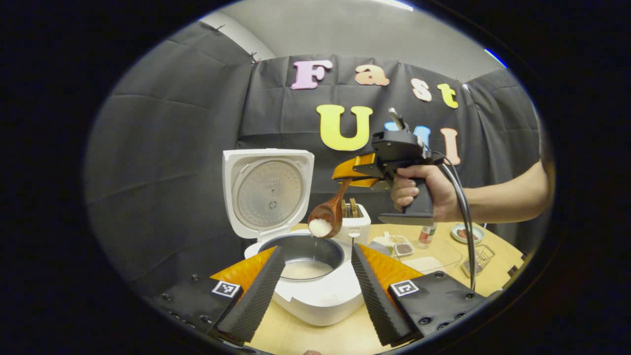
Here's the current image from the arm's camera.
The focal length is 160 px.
i need the depth for the spot at pixel 274,240
[inches] -> 16.1 in
Looking at this photo, is the spot at pixel 259,209 or the spot at pixel 255,94 farther from where the picture was taken? -> the spot at pixel 255,94
which is nearer, the spot at pixel 204,264 or the spot at pixel 246,72 -> the spot at pixel 204,264
Taking depth into account, what's the distance between the spot at pixel 255,94 and the spot at pixel 259,209 (inches)? -> 38.8 in
